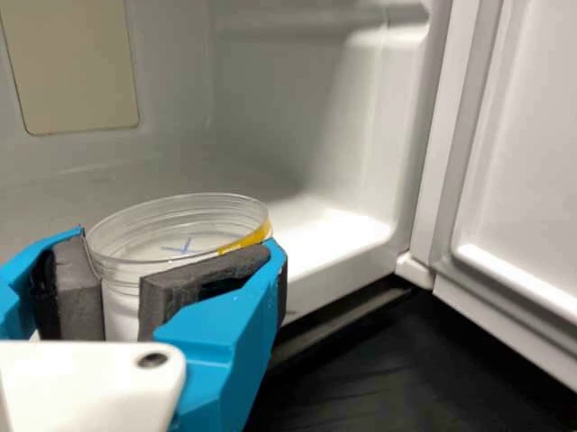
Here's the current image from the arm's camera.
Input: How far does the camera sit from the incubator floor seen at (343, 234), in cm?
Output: Approximately 28.5 centimetres.
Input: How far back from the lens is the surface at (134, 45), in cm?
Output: It's 39.3 centimetres away.
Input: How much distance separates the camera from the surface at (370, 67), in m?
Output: That's 0.265 metres.
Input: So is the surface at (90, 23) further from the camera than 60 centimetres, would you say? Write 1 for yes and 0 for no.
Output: 0
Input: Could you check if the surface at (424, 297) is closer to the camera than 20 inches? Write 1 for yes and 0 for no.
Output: 1
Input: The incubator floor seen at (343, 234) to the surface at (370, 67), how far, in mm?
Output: Approximately 113 millimetres.
